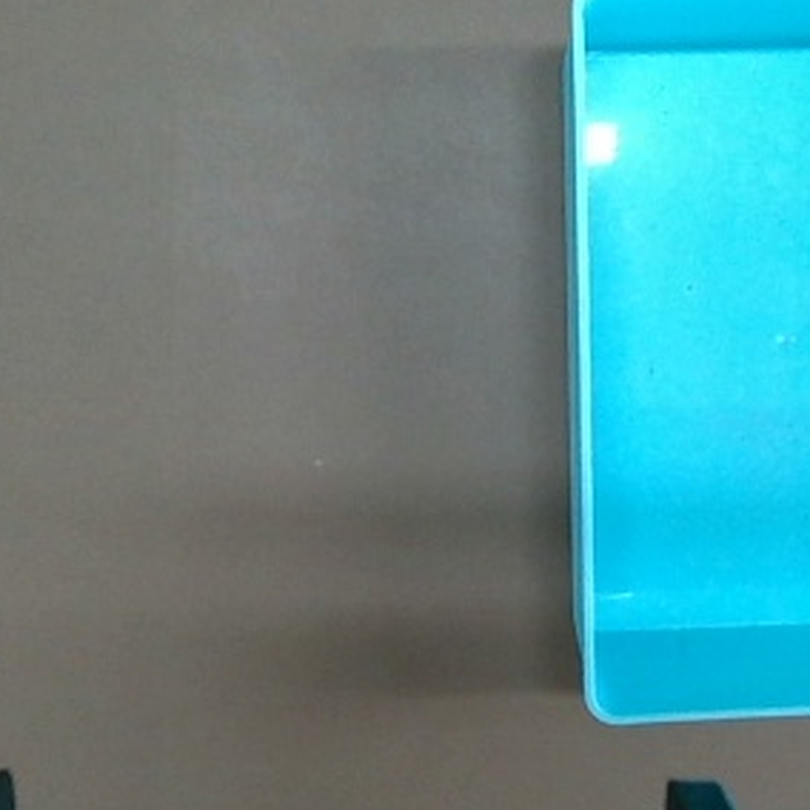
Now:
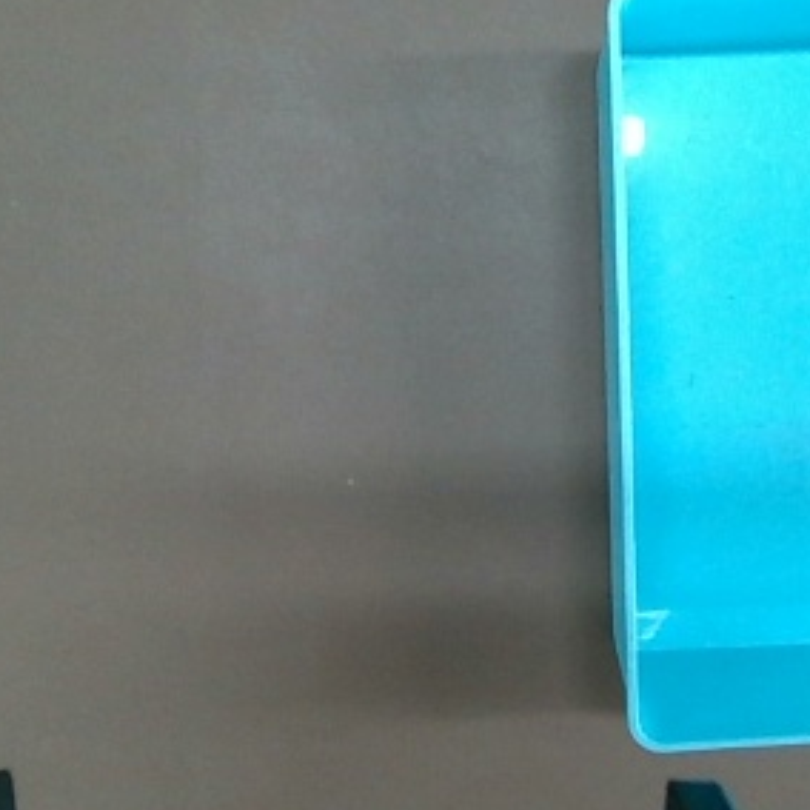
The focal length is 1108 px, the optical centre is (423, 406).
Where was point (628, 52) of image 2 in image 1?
[592, 48]
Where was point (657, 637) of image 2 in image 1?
[615, 618]
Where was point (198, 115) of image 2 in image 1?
[173, 102]
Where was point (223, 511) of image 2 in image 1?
[193, 492]
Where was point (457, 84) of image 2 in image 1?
[428, 76]
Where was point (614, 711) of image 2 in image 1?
[574, 689]
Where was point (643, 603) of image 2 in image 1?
[601, 585]
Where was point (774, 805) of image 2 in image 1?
[728, 783]
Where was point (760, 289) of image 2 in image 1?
[718, 280]
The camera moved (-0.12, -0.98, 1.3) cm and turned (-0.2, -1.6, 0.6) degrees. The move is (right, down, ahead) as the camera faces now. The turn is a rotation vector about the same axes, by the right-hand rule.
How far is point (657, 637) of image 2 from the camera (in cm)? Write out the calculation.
Same point in image 1: (615, 618)
Lens distortion: small
Corrected for the turn = (615, 618) rotated by (0.2, 1.6, -0.6) degrees = (649, 613)
Shift in y = 613 - 637 = -24 px
Pixels from centre = 613 - 406 = 207 px
Depth = (focal length · move down - pixels from centre · move ahead) / shift = (1108 · (-0.98) - 207 · 1.3) / (-24) = (-1085.84 - 269.1) / (-24) = -1354.94 / (-24) = 56.5 cm
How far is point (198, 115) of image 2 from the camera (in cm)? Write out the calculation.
Same point in image 1: (173, 102)
Lens distortion: small
Corrected for the turn = (173, 102) rotated by (0.2, 1.6, -0.6) degrees = (202, 102)
Shift in y = 102 - 115 = -13 px
Pixels from centre = 102 - 406 = -304 px
Depth = (focal length · move down - pixels from centre · move ahead) / shift = (1108 · (-0.98) - (-304) · 1.3) / (-13) = (-1085.84 - (-395.2)) / (-13) = -690.64 / (-13) = 53.1 cm
